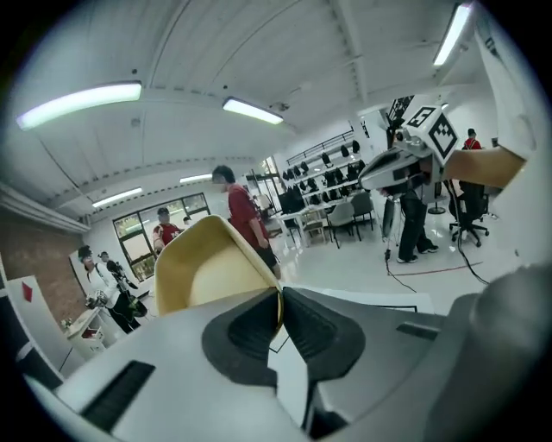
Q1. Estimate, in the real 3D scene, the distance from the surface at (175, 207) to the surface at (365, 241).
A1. The actual distance between the surface at (175, 207) and the surface at (365, 241) is close to 5.75m.

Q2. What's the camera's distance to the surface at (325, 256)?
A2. From the viewpoint of this photo, the surface at (325, 256) is 2.27m away.

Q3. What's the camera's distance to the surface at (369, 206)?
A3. The depth of the surface at (369, 206) is 2.23m.

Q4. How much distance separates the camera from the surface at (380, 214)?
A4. In camera coordinates, the surface at (380, 214) has a depth of 2.59m.

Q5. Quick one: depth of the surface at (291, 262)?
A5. Seen from the camera, the surface at (291, 262) lies at a depth of 2.50m.

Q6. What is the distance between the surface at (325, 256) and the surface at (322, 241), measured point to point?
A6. distance from the surface at (325, 256) to the surface at (322, 241) is roughly 0.68m

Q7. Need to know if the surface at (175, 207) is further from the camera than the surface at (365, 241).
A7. yes

